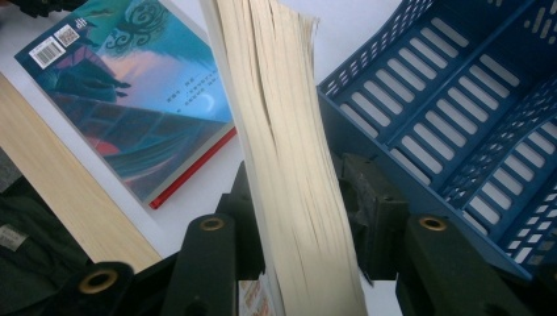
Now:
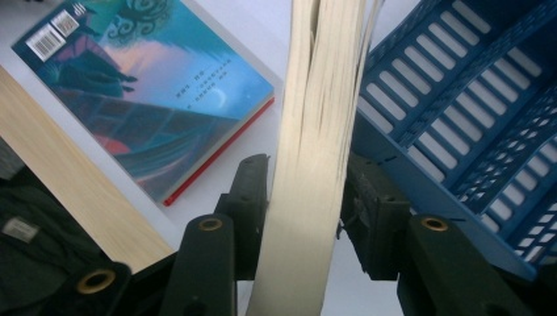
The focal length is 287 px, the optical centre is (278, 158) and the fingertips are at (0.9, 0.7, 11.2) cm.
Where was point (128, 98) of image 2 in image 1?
[120, 102]
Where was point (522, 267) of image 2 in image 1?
[513, 267]
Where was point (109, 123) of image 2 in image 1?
[101, 125]
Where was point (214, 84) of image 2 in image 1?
[204, 90]
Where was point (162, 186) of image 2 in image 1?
[149, 186]
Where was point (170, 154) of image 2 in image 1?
[158, 155]
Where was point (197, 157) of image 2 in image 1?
[185, 157]
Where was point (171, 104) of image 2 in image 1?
[161, 108]
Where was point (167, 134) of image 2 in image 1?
[156, 136]
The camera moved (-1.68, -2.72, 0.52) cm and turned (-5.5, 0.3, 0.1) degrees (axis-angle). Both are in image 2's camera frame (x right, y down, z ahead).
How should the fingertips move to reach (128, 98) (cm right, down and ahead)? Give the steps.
Same point in image 1: (120, 102)
Lens distortion: small
With the camera's turn undone = (120, 102) rotated by (5.5, -0.3, -0.1) degrees = (114, 73)
Disparity in y = 73 - 98 = -25 px
Pixels from centre = 73 - 158 = -85 px
Depth = (focal length · move down - pixels from centre · move ahead) / disparity = (287 · (-2.72) - (-85) · 0.52) / (-25) = (-780.64 - (-44.2)) / (-25) = -736.44 / (-25) = 29.5 cm
Right of the camera ≈ -15.6 cm
Down from the camera ≈ -6.2 cm
From the fingertips = (right, down, depth) - fingertips = (-15.6, -6.2, 29.5) - (0.9, 0.7, 11.2) = (-16.5, -6.9, 18.3) cm
If I closed now, would that point be between the fingertips? no
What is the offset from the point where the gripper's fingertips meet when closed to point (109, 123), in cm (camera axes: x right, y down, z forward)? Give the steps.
Same point in image 1: (101, 125)
Lens distortion: small
With the camera's turn undone = (101, 125) rotated by (5.5, -0.3, -0.1) degrees = (96, 97)
Disparity in y = 97 - 123 = -26 px
Pixels from centre = 97 - 158 = -61 px
Depth = (focal length · move down - pixels from centre · move ahead) / disparity = (287 · (-2.72) - (-61) · 0.52) / (-26) = (-780.64 - (-31.72)) / (-26) = -748.92 / (-26) = 28.8 cm
Right of the camera ≈ -17.1 cm
Down from the camera ≈ -3.6 cm
From the fingertips = (right, down, depth) - fingertips = (-17.1, -3.6, 28.8) - (0.9, 0.7, 11.2) = (-18.0, -4.3, 17.6) cm
If I closed now, would that point be between the fingertips? no
